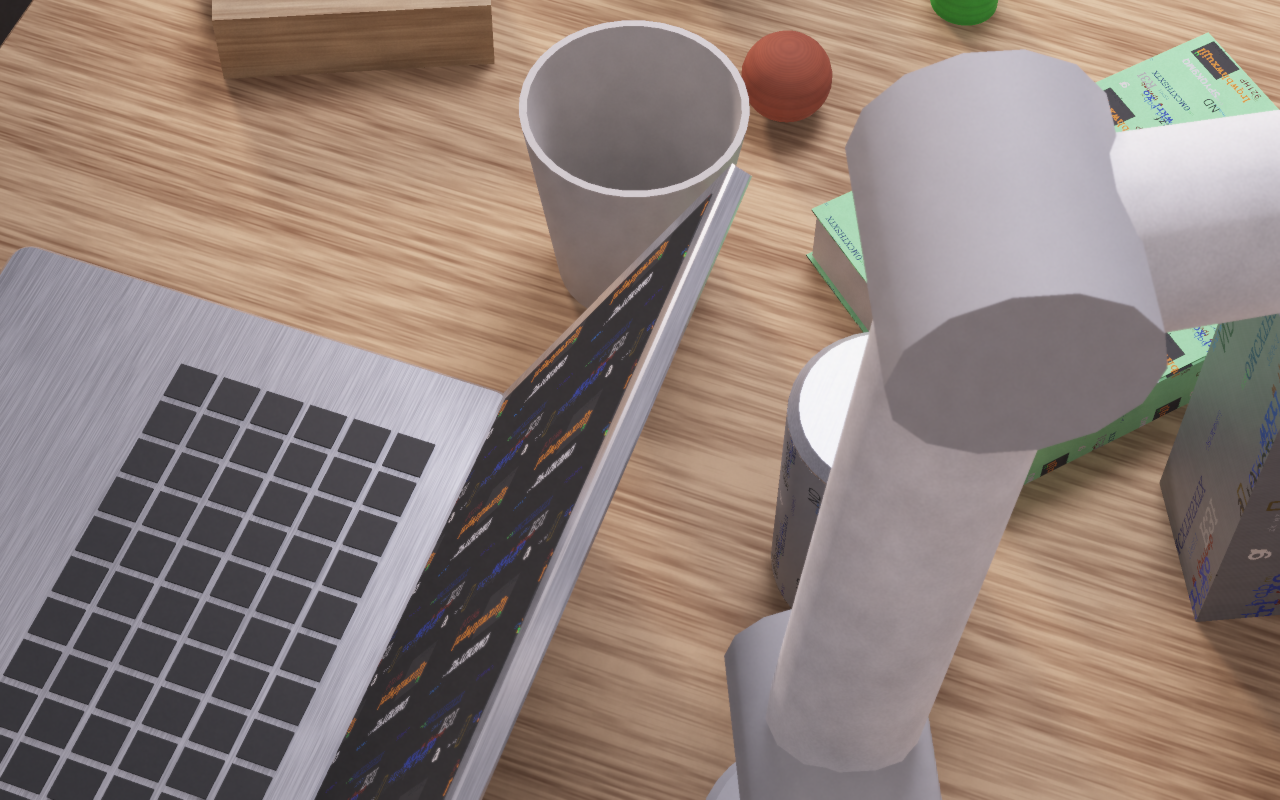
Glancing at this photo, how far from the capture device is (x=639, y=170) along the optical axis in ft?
3.29

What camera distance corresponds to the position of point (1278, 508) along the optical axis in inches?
33.13

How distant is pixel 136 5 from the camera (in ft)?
3.55

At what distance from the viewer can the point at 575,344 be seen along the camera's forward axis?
863mm

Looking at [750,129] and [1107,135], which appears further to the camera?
[750,129]

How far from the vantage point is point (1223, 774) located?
34.49 inches

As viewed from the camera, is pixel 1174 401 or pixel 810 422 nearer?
pixel 810 422

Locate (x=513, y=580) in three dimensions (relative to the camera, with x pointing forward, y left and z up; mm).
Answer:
(739, 39, -56)

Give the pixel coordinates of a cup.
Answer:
(626,138)

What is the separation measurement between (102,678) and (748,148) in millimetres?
363

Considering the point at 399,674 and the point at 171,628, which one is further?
the point at 171,628

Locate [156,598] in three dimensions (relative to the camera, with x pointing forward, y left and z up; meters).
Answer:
(0.898, 0.183, -0.075)

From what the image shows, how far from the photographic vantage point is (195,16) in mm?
1078

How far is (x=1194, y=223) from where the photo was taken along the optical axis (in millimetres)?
532

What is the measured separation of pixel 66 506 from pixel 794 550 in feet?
0.93

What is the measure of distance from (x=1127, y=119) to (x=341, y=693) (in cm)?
41.2

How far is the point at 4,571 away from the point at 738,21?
1.351 feet

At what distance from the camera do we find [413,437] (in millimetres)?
938
